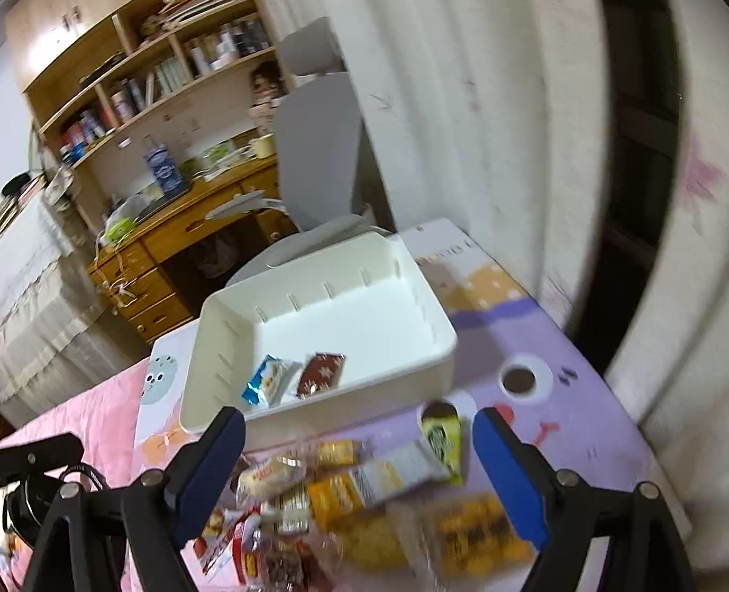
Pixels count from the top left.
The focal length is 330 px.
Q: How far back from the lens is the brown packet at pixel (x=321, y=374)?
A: 41.7 cm
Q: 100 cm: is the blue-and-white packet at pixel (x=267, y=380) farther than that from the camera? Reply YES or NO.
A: NO
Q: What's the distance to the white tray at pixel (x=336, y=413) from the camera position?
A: 31.9 cm
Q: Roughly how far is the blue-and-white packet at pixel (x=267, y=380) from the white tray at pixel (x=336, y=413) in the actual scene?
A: 14.0 cm
